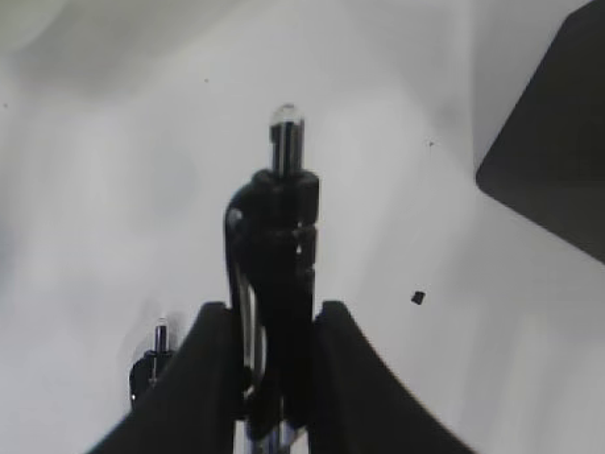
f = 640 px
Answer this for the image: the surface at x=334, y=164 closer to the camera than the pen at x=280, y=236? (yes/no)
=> No.
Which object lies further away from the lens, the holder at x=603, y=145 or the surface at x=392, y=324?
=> The surface at x=392, y=324.
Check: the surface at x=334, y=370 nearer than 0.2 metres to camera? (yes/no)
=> Yes.
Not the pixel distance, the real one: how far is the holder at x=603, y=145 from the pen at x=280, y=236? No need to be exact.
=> ~0.09 metres.
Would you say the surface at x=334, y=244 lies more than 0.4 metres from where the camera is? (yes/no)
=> No.
